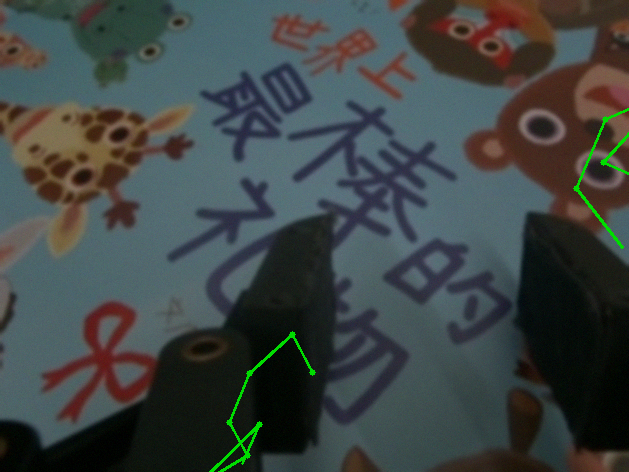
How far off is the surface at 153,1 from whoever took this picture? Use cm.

17.8 cm

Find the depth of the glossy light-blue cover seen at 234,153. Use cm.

14.0 cm

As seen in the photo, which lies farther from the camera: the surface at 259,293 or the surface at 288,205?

the surface at 288,205

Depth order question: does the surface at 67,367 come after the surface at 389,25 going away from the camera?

no

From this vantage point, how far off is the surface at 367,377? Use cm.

10.5 cm

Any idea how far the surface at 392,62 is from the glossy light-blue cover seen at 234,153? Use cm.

5.1 cm

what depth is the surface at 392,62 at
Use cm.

14.8 cm

